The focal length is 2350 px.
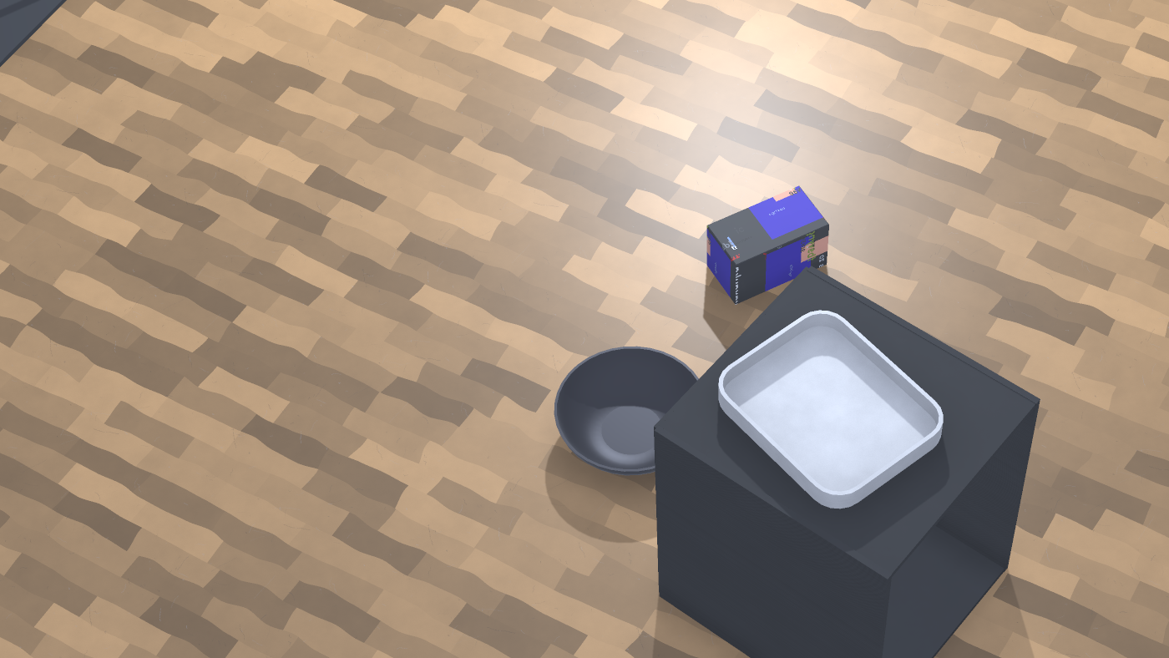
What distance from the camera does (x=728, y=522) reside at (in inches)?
89.71

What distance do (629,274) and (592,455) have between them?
26.9 cm

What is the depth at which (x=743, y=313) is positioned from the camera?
272.4 cm

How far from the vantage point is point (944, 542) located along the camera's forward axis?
2.516 m

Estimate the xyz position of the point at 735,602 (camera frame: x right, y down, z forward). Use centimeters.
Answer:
(15.3, 27.7, 238.6)

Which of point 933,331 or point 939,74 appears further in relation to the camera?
point 939,74

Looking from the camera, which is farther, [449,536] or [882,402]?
[449,536]

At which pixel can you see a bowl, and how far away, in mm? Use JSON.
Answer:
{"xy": [619, 406], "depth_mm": 2646}

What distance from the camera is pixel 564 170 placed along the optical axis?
286.8cm

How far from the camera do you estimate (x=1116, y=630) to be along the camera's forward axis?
2451mm

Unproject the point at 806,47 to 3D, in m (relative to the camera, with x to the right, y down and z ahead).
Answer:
(0.280, -0.356, 2.978)

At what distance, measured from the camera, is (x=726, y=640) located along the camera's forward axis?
8.071 feet

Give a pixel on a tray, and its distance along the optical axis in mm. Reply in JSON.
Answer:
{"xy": [830, 408], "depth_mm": 2258}

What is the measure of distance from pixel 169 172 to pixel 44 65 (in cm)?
26.1

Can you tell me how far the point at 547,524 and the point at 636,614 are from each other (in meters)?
0.149

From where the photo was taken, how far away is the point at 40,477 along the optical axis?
262.5cm

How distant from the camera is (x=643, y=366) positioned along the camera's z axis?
2.652 metres

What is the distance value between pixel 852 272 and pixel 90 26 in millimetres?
1052

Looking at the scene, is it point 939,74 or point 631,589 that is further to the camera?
point 939,74
